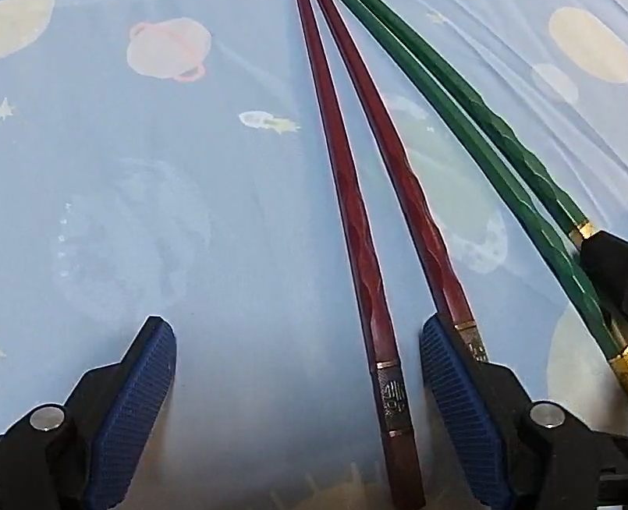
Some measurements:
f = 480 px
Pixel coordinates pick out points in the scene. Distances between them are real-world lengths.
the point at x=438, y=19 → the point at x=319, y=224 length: 120 millimeters.
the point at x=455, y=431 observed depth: 99 millimeters.
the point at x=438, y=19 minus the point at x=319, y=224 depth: 48 millimeters.
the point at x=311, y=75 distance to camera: 169 millimeters.
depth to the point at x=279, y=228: 142 millimeters.
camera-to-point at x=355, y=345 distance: 128 millimeters.
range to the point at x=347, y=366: 125 millimeters.
